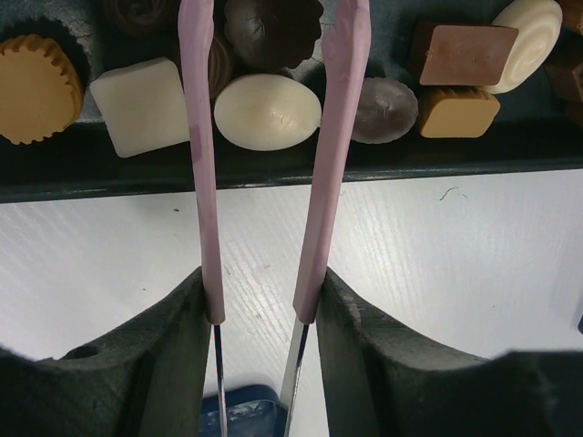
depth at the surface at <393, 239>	22.4 cm
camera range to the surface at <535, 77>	18.3 cm
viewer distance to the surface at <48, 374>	4.0 cm
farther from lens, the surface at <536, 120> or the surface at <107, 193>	the surface at <536, 120>
